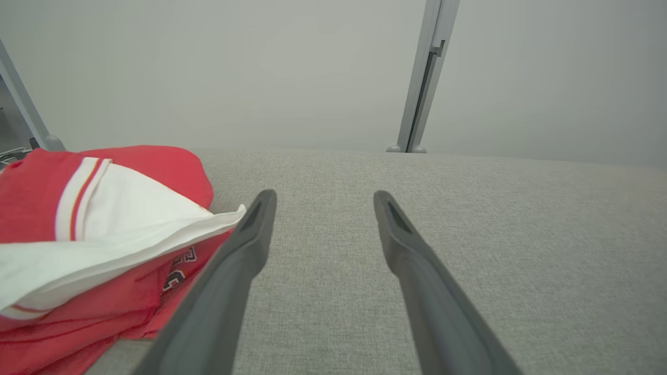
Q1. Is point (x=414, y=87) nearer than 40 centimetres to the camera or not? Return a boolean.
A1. False

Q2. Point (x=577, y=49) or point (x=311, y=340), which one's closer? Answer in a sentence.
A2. Point (x=311, y=340) is closer to the camera.

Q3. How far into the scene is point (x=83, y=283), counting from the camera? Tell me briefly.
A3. About 12.6 centimetres.

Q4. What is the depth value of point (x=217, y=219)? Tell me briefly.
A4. 16.8 centimetres, roughly.

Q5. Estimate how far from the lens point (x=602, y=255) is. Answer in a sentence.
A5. It's roughly 23.2 centimetres from the lens.

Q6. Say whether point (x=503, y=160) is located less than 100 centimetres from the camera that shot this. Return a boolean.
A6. True

